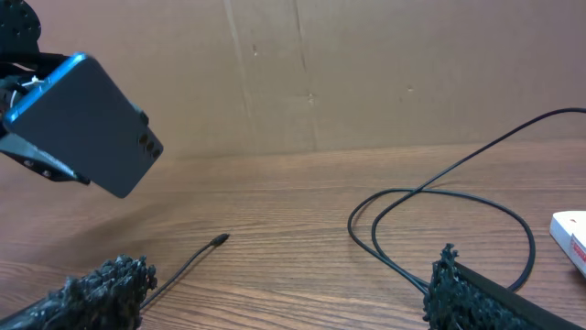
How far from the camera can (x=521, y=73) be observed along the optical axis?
0.494 metres

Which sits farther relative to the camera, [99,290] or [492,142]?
[492,142]

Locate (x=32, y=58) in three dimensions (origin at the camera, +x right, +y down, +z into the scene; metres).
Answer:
(-0.288, -0.118, 0.329)

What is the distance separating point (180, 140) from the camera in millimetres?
755

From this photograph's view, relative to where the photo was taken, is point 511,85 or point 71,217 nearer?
point 511,85

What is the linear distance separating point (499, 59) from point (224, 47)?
509 mm

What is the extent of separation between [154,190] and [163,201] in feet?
0.227

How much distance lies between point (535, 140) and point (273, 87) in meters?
0.499

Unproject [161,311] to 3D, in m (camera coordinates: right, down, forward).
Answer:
(-0.145, 0.166, 0.332)

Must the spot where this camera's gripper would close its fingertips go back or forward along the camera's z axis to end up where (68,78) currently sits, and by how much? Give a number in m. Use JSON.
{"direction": "forward", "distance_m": 0.120}

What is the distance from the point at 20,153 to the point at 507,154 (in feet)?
2.148

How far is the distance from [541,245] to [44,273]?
64.9cm

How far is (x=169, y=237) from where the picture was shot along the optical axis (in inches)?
18.02

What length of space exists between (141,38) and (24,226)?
0.459m

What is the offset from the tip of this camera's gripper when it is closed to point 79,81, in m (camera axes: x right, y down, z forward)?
(-0.160, -0.097, 0.128)

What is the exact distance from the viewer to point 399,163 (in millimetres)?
543

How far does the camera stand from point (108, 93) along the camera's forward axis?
0.250 m

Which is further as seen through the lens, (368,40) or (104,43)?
(104,43)

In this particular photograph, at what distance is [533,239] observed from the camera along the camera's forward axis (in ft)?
1.066

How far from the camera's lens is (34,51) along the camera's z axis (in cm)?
33.0

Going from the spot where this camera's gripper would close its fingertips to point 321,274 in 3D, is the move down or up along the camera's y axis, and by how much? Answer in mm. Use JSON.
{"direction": "down", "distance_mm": 91}

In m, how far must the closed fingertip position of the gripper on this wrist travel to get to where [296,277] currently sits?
0.265

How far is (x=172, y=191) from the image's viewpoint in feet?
2.008

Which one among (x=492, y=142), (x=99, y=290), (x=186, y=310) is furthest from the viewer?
(x=492, y=142)

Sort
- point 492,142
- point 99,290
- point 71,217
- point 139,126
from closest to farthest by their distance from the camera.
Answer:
1. point 99,290
2. point 139,126
3. point 492,142
4. point 71,217

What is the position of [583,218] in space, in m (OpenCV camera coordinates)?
(0.305, 0.057, 0.307)

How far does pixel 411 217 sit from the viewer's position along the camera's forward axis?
0.400 meters
